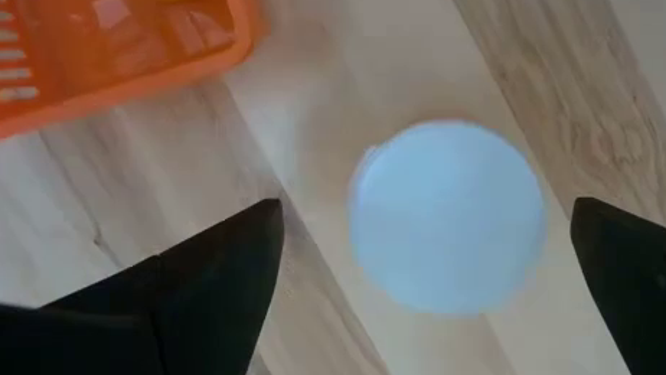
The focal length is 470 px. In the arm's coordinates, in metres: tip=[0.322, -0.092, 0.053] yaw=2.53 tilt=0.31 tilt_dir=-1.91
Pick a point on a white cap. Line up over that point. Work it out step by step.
White cap: pixel (446, 208)
Going straight down, the gripper lands at: (433, 219)
Gap right in the picture ≈ 0.004 m
Gap up in the picture ≈ 0.004 m
Picture right, in the arm's axes = (cos(yaw), sin(yaw)) = (cos(2.53), sin(2.53)) = (-0.819, 0.574)
Picture up, in the arm's axes = (-sin(yaw), cos(yaw)) = (-0.574, -0.819)
Move = gap right · picture right + gap up · picture up = 0.004 · (-0.819, 0.574) + 0.004 · (-0.574, -0.819) = (-0.006, -0.001) m
Goal = tip + move = (0.322, -0.092) + (-0.006, -0.001) = (0.316, -0.093) m
Length of the move = √((-0.006)² + (-0.001)²) = 0.006 m
Already lined up (within 0.02 m)? 0.006 < 0.02, so yes
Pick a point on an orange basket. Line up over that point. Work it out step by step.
Orange basket: pixel (48, 49)
Going straight down, the gripper lands at: (433, 219)
Gap right in the picture ≈ -0.143 m
Gap up in the picture ≈ 0.050 m
Picture right, in the arm's axes = (cos(yaw), sin(yaw)) = (cos(2.53), sin(2.53)) = (-0.819, 0.574)
Picture up, in the arm's axes = (-sin(yaw), cos(yaw)) = (-0.574, -0.819)
Move = gap right · picture right + gap up · picture up = -0.143 · (-0.819, 0.574) + 0.050 · (-0.574, -0.819) = (0.088, -0.123) m
Goal = tip + move = (0.322, -0.092) + (0.088, -0.123) = (0.410, -0.215) m
Length of the move = √(0.088² + (-0.123)²) = 0.151 m
Already lined up (within 0.02 m)? 0.151 ≥ 0.02, so no
